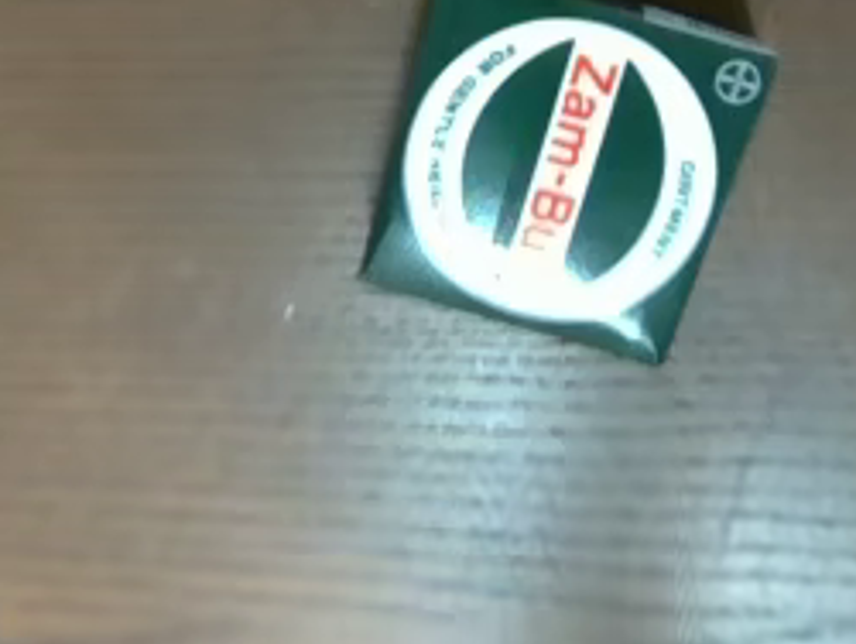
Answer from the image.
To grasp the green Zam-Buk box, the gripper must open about 2.3 inches.
